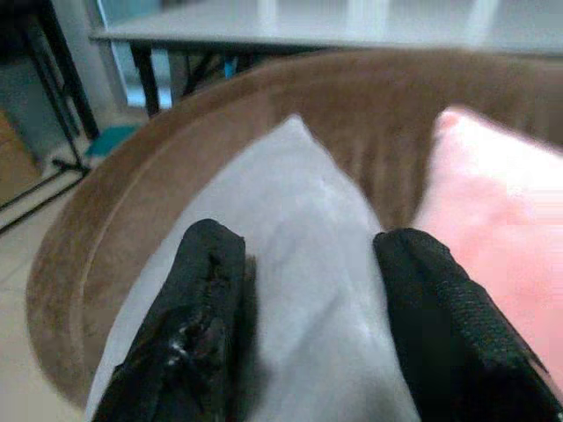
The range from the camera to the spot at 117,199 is 15 in.
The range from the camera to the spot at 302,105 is 17 in.
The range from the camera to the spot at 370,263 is 3 in.
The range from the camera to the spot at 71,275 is 14 in.
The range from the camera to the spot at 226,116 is 17 in.
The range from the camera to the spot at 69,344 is 14 in.
